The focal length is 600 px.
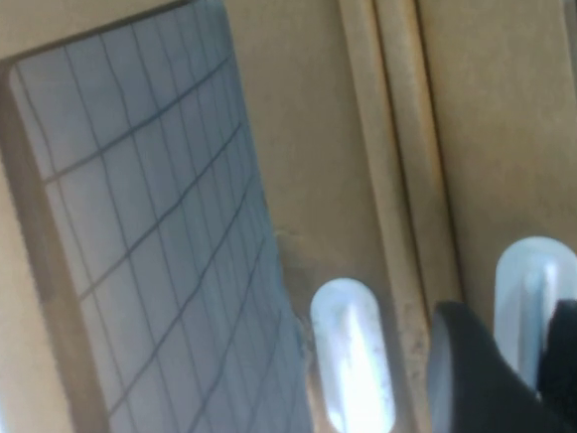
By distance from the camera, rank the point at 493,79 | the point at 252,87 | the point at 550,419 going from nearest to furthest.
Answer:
the point at 550,419
the point at 493,79
the point at 252,87

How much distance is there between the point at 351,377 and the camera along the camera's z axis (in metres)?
0.139

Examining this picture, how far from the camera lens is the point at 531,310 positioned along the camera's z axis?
115 mm

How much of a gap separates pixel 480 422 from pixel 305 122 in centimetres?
8.2

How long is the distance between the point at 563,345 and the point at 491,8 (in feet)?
0.214

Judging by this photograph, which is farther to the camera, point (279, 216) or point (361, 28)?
point (279, 216)

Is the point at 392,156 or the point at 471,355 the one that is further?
the point at 392,156

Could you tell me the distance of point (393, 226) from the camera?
0.132 m

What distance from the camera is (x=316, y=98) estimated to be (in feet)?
0.448

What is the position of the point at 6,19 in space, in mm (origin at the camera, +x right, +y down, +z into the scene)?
(-79, -55, 170)

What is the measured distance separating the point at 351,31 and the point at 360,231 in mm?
44

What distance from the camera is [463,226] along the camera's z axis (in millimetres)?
128

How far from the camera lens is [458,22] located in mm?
122

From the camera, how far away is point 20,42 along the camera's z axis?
170 mm

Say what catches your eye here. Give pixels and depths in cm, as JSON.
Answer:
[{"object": "white handle", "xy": [536, 283], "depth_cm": 11.6}]

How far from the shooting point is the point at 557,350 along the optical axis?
113 mm

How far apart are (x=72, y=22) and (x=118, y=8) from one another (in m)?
0.015

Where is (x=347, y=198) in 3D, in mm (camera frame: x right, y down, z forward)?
(13, -4, 138)
